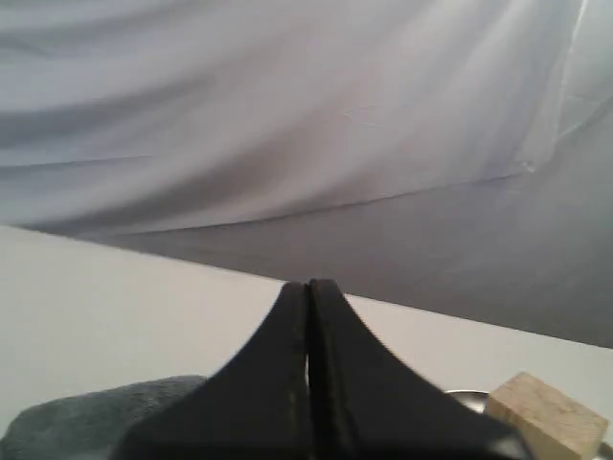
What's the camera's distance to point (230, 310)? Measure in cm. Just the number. 61.8
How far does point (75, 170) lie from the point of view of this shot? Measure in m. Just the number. 1.089
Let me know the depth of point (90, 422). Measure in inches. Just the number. 11.8
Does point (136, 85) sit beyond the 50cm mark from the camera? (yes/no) Yes
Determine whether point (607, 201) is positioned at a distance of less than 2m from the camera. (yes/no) Yes
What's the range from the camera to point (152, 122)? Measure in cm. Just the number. 105.6
